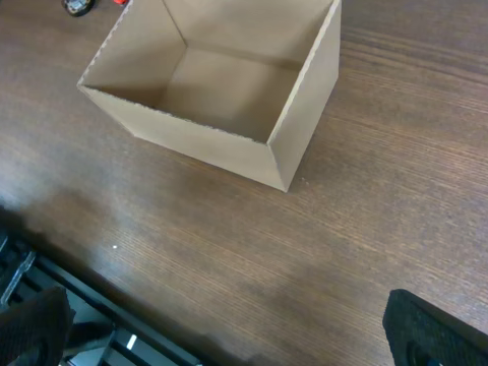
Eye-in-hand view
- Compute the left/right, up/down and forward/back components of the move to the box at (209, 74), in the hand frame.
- 24 millimetres left; 25 millimetres up; 330 millimetres forward
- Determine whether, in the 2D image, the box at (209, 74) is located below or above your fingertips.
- above
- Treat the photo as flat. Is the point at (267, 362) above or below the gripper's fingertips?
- below
